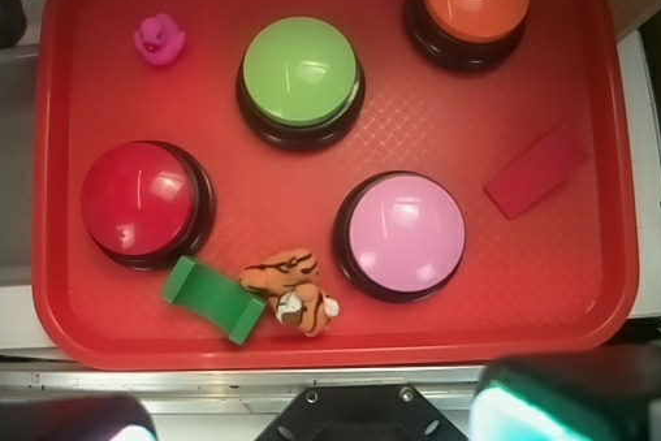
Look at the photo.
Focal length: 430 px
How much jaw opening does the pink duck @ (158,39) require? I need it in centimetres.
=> 3.1 cm wide.
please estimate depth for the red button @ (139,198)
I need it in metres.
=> Maybe 0.249 m.
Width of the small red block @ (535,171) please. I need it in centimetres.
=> I'd put it at 3.3 cm.
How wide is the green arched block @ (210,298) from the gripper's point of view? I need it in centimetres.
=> 3.0 cm or so.
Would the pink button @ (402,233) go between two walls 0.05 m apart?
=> no
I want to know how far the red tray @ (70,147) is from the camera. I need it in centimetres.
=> The camera is 29.0 cm from the red tray @ (70,147).
